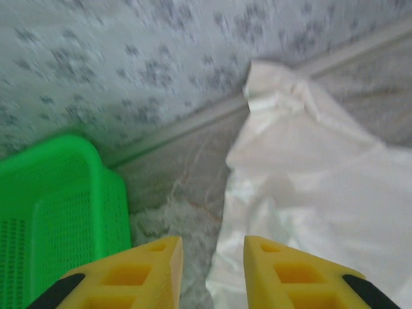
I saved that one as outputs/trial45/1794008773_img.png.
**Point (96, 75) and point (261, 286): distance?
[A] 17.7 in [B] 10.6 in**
[B] 10.6 in

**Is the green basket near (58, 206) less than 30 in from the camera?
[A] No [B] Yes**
[B] Yes

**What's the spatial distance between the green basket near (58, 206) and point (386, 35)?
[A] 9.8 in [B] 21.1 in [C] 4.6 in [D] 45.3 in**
[B] 21.1 in

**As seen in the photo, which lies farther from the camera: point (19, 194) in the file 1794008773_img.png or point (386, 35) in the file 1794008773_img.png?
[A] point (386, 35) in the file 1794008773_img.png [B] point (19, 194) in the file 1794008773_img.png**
[B] point (19, 194) in the file 1794008773_img.png

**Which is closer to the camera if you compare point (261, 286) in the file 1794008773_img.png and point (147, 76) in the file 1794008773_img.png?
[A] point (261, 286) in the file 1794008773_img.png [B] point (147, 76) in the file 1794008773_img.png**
[A] point (261, 286) in the file 1794008773_img.png

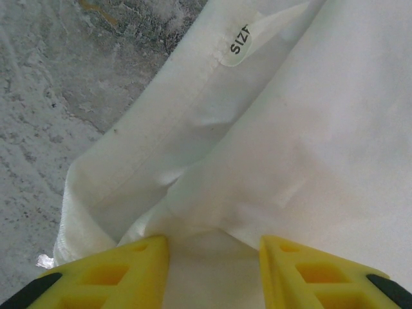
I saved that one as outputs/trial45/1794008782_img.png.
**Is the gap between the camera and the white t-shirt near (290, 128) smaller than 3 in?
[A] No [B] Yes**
[A] No

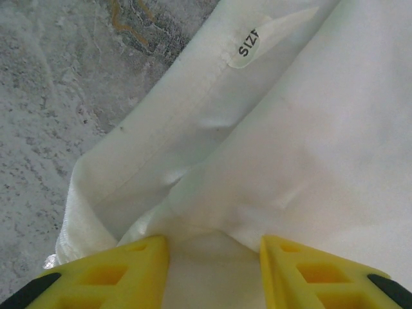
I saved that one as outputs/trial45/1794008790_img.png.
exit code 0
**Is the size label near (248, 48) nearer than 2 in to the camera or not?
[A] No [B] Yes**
[A] No

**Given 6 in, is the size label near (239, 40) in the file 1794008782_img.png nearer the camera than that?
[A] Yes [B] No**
[A] Yes

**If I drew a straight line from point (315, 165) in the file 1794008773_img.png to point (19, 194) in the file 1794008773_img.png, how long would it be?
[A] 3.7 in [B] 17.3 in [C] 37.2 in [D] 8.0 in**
[B] 17.3 in

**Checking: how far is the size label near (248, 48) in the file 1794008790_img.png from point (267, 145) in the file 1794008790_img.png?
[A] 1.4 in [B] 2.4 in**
[A] 1.4 in

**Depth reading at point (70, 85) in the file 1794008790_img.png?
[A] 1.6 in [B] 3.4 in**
[B] 3.4 in

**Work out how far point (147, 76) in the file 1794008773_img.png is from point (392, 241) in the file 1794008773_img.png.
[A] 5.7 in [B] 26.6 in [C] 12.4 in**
[C] 12.4 in

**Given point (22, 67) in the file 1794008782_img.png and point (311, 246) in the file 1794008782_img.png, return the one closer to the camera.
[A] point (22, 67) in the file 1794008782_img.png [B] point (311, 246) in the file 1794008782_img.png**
[A] point (22, 67) in the file 1794008782_img.png

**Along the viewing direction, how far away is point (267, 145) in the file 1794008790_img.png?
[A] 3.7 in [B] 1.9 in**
[A] 3.7 in

